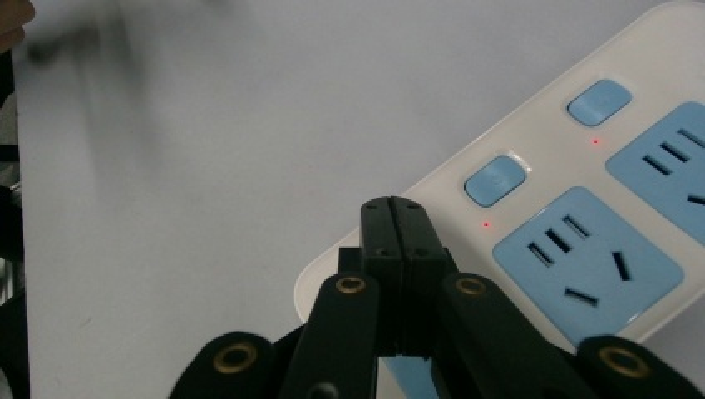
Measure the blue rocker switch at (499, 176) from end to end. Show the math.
True size ~ 1.8 cm
Edge pixels: (471, 198), (517, 163)
Size in pixels = sqrt((517 - 471)**2 + (198 - 163)**2) = 58 px
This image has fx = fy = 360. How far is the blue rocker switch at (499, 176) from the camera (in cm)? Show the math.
Depth = focal length * true size / size in pixels = 360 * 1.8 / 58 = 11.2 cm
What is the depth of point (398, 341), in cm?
7.8
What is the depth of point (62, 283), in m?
0.180
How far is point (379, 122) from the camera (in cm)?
16.7
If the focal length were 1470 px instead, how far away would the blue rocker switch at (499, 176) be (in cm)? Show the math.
Depth = focal length * true size / size in pixels = 1470 * 1.8 / 58 = 45.6 cm
